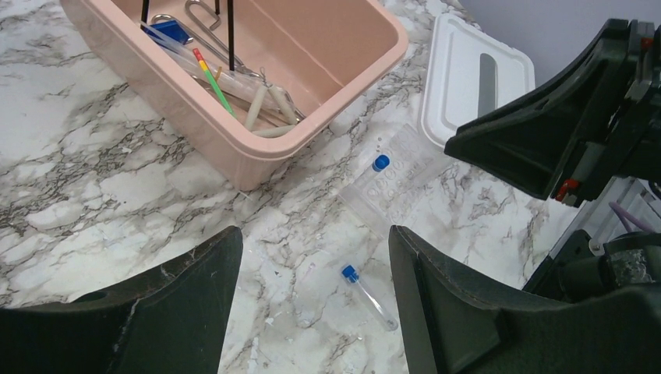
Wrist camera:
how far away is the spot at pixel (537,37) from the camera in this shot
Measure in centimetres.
Somewhere near 61.7cm.

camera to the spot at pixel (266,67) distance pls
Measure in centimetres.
Its depth is about 43.0cm.

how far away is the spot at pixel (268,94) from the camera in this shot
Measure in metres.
Estimated at 0.377m.

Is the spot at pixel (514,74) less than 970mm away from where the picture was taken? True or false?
true

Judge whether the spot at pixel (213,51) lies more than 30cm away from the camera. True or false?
true

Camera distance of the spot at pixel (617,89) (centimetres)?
Close to 17.2cm.

